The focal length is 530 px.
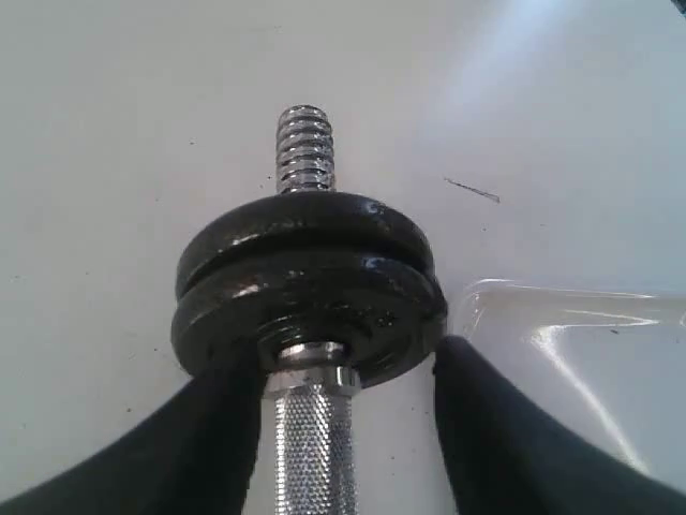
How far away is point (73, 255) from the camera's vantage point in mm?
221

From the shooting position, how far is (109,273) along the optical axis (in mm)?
222

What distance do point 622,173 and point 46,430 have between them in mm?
372

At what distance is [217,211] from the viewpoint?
253mm

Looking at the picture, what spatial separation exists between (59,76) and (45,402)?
0.530 feet

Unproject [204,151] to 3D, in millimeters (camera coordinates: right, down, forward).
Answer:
(-70, -42, 269)

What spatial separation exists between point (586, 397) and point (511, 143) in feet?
0.542

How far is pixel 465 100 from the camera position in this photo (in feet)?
1.183

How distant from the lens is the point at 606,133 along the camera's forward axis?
39.4 cm

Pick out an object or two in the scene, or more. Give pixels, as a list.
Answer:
- black plate (306, 219)

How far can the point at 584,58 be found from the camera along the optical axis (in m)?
0.441

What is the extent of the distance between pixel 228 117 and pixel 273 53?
64mm

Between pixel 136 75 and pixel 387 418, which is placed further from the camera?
pixel 136 75

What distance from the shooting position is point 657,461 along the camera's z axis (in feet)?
0.865

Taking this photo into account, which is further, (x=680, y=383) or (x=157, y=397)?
(x=680, y=383)

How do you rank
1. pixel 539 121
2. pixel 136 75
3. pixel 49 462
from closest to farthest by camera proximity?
pixel 49 462 < pixel 136 75 < pixel 539 121

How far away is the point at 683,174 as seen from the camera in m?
0.401

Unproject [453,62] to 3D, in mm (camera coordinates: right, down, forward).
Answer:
(81, -122, 378)
